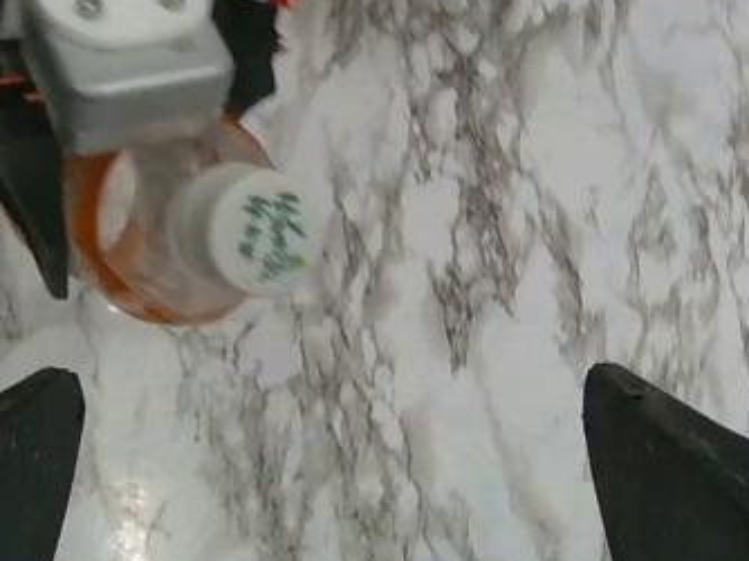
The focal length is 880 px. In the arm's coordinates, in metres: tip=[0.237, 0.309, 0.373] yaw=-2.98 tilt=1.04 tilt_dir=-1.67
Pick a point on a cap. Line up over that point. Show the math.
Cap: at (259, 227)
Where the gripper would land: (93, 381)
Gap right in the image ≈ 0.003 m
Gap up in the image ≈ 0.035 m
Image right, in the arm's axes = (cos(yaw), sin(yaw)) = (cos(-2.98), sin(-2.98)) = (-0.987, -0.161)
Image up, in the arm's axes = (-sin(yaw), cos(yaw)) = (0.161, -0.987)
Move = gap right × image right + gap up × image up = 0.003 × (-0.987, -0.161) + 0.035 × (0.161, -0.987) = (0.003, -0.035) m
Target = tip + move = (0.237, 0.309) + (0.003, -0.035) = (0.240, 0.274) m
Distance to move = √(0.003² + (-0.035)²) = 0.035 m
Lined up before the move (within 0.02 m)? 0.035 ≥ 0.02, so no
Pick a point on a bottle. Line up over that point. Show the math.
Bottle: at (142, 263)
Where the gripper would land: (93, 381)
Gap right in the image ≈ -0.016 m (measured in the arm's xy plane; from this camera angle, the point appears right of the landing spot)
Gap up in the image ≈ 0.031 m
Image right, in the arm's axes = (cos(yaw), sin(yaw)) = (cos(-2.98), sin(-2.98)) = (-0.987, -0.161)
Image up, in the arm's axes = (-sin(yaw), cos(yaw)) = (0.161, -0.987)
Move = gap right × image right + gap up × image up = -0.016 × (-0.987, -0.161) + 0.031 × (0.161, -0.987) = (0.021, -0.028) m
Target = tip + move = (0.237, 0.309) + (0.021, -0.028) = (0.258, 0.281) m
Distance to move = √(0.021² + (-0.028)²) = 0.035 m
Lined up before the move (within 0.02 m)? 0.035 ≥ 0.02, so no
